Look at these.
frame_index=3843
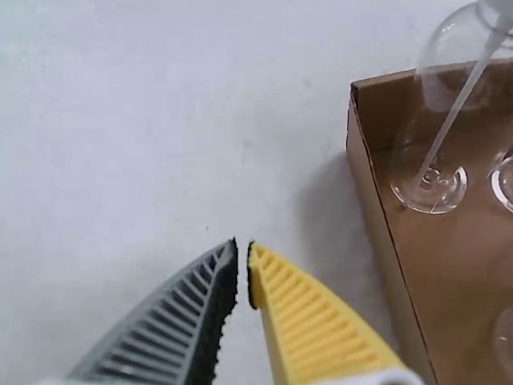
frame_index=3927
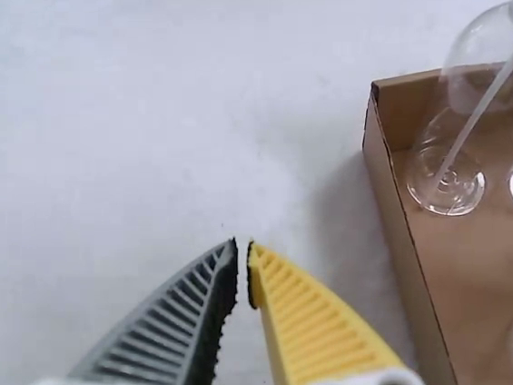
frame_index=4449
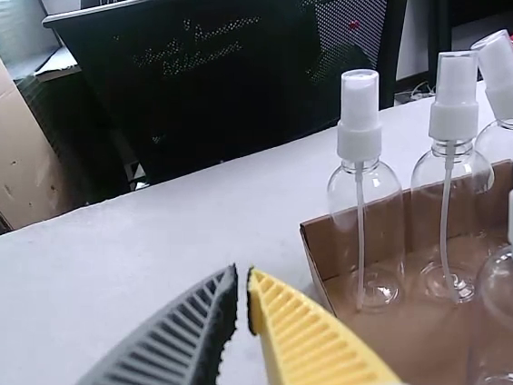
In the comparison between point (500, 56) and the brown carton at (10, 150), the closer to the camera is point (500, 56).
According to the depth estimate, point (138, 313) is 32.4 cm from the camera.
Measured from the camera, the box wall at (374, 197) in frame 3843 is 15.1 cm away.
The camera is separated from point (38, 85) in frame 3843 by 22.8 cm.
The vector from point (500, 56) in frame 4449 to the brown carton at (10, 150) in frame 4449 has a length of 67.8 cm.
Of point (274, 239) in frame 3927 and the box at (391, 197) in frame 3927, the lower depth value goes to the box at (391, 197) in frame 3927.
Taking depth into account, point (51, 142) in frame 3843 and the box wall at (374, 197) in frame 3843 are 16.3 cm apart.
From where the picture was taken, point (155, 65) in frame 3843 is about 22.7 cm away.
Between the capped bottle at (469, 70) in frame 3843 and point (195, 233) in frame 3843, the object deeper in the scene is point (195, 233) in frame 3843.
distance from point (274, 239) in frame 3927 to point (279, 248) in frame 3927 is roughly 0.5 cm
